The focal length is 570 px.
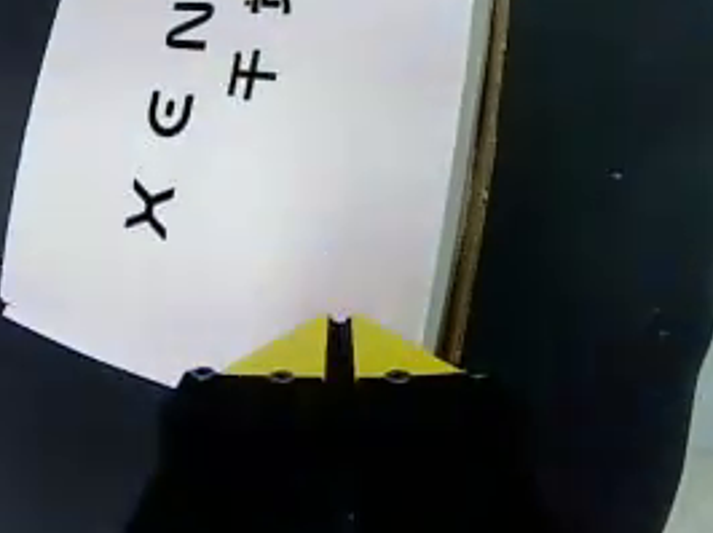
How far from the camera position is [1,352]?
0.212 m

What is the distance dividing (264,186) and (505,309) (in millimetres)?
87

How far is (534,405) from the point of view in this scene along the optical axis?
183mm

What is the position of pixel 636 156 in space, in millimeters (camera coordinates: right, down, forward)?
(95, -32, 172)

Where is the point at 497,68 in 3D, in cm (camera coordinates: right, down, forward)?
(4.7, -6.4, 17.4)

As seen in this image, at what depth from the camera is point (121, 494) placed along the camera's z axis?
20.7 centimetres

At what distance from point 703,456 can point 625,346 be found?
896mm

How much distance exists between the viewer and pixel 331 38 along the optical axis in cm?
15.0

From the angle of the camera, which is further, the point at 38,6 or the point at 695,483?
the point at 695,483

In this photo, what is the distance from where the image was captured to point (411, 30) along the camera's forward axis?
0.476 ft

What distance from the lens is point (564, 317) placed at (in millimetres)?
179

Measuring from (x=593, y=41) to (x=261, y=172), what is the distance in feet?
0.394

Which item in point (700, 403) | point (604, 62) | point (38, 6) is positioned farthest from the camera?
point (700, 403)

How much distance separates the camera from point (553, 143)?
176 mm

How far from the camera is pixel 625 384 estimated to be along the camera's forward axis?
0.178 m

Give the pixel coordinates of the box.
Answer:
(258, 57)

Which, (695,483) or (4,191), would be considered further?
(695,483)

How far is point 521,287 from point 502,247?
0.015 metres
